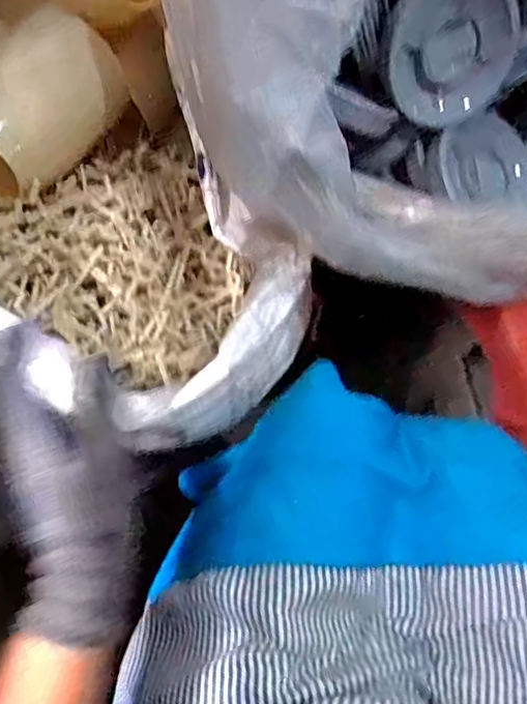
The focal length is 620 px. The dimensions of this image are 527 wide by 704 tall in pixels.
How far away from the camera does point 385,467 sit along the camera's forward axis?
498mm

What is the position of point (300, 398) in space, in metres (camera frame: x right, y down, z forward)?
(0.033, 0.040, 0.545)

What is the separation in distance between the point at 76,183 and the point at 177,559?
42.8cm

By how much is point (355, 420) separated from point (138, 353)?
0.261 m

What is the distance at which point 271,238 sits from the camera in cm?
57.4

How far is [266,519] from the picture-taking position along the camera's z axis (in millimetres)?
508

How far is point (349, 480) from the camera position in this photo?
50.3 cm

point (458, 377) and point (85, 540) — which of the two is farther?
point (458, 377)

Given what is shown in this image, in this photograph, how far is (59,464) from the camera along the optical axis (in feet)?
1.156

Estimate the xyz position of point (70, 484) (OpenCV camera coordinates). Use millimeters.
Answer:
(-109, 75, 352)

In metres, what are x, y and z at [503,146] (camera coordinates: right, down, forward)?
(0.259, -0.222, 0.658)

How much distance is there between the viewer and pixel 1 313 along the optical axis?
517mm

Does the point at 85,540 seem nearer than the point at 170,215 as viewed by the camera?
Yes

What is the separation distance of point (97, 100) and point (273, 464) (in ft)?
1.443

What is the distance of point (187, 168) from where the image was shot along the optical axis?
2.564 ft

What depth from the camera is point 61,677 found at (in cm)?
32.6

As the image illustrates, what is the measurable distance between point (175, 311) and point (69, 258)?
12.4cm

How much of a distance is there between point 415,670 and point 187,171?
601 millimetres

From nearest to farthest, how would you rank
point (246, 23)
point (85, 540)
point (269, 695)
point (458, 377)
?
point (85, 540) → point (269, 695) → point (246, 23) → point (458, 377)

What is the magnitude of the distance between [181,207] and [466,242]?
329 millimetres

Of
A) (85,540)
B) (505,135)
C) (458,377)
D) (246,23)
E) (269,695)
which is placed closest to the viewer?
(85,540)

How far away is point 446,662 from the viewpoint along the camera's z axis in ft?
1.477

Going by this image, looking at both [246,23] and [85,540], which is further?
[246,23]
